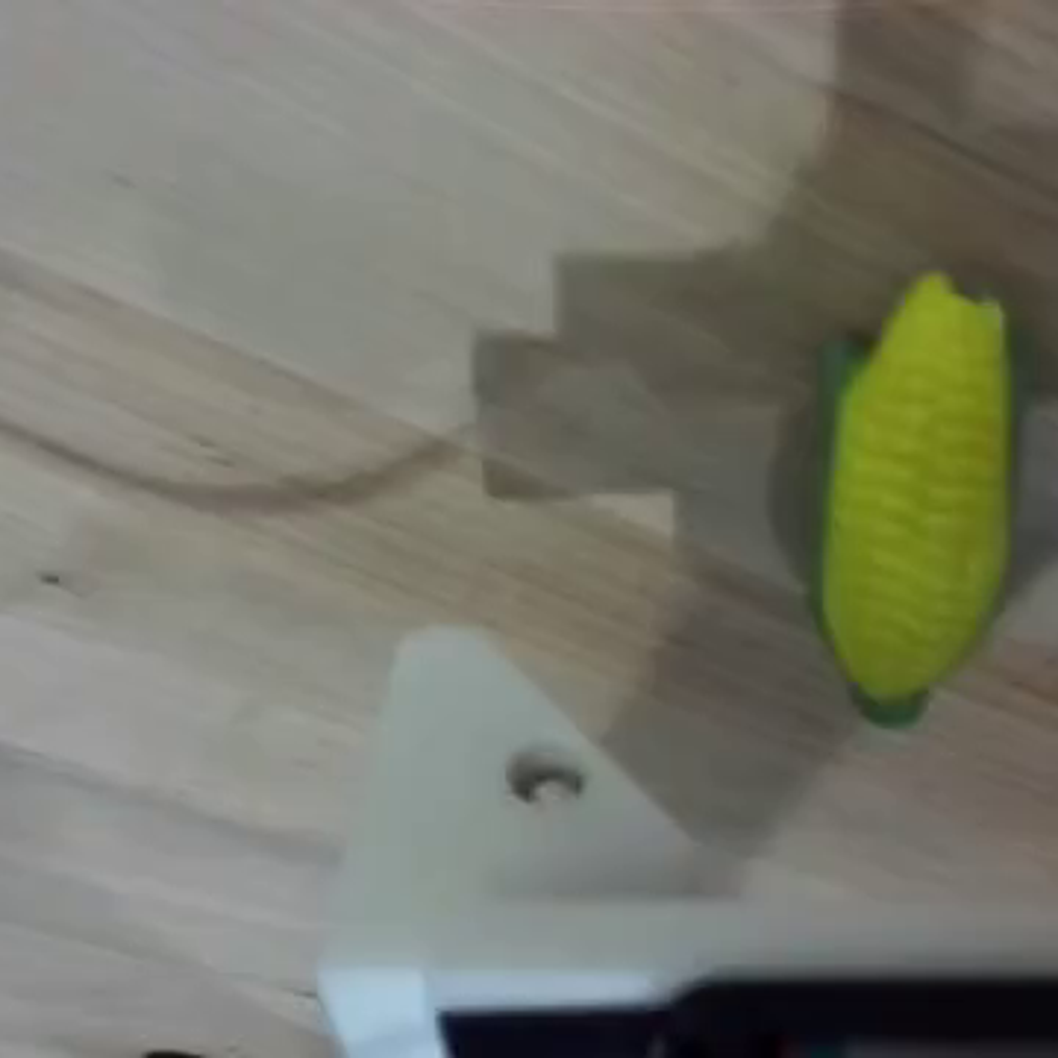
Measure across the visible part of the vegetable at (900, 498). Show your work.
Actual size: about 3.0 cm
Endpoints: (827, 495), (1009, 504)
Apparent size = sqrt((1009 - 827)^2 + (504 - 495)^2) = 182 px
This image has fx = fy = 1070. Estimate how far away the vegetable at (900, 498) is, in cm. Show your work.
Depth = focal length * actual size / apparent size = 1070 * 3.0 / 182 = 17.6 cm
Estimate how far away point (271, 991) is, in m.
0.299
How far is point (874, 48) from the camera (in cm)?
16.9
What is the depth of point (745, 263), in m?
0.187
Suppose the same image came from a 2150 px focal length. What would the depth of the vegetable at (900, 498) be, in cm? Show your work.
Depth = focal length * actual size / apparent size = 2150 * 3.0 / 182 = 35.4 cm
